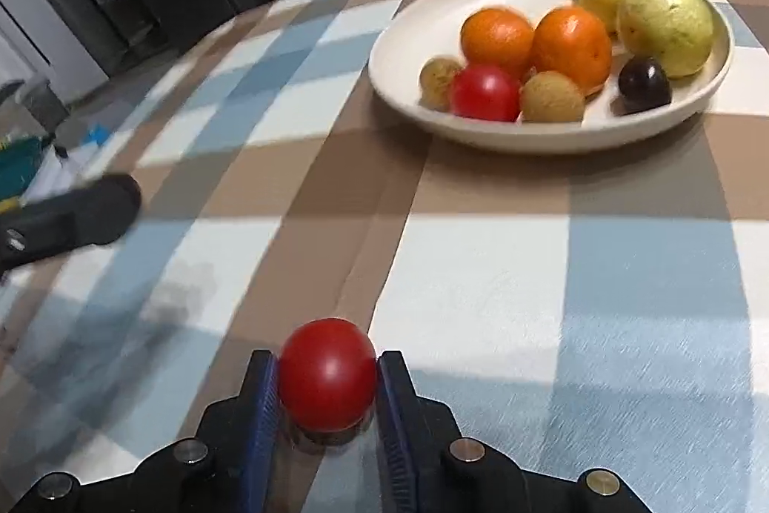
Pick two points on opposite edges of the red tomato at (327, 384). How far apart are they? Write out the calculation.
True span ≈ 3.0 cm
Edges: (327, 318), (327, 432)
Apparent span = 432 - 318 = 114 px
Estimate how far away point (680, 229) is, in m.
0.121
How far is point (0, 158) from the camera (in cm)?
72.5
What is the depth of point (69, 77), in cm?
273.8
